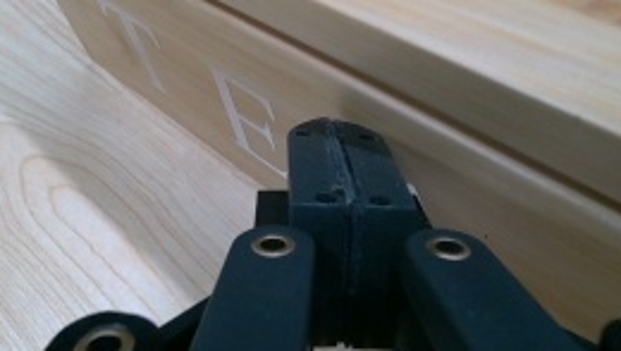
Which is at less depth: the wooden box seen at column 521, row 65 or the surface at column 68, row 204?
the wooden box seen at column 521, row 65
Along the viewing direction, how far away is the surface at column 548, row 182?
around 7.8 cm
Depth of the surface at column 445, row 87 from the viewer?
around 7.8 cm
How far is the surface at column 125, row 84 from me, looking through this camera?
around 20.7 cm
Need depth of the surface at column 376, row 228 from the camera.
around 7.6 cm
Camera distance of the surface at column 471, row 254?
around 7.2 cm
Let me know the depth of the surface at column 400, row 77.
around 8.4 cm
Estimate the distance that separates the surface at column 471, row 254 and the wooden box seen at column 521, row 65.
around 2.6 cm
